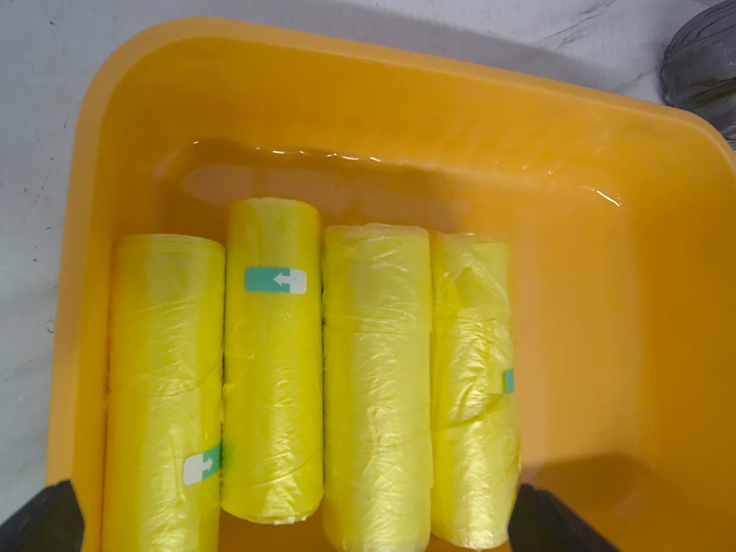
- You're trying to reach the storage box @ (372, 89). Move left or right?
- Right.
- For alignment with the yellow rolls @ (376, 390), would you move the gripper left or right?
- Right.
- What's the vertical misalignment between the gripper heading and the storage box @ (372, 89), seen in the wrist cam (centimetres)?
- Up 6.7cm.
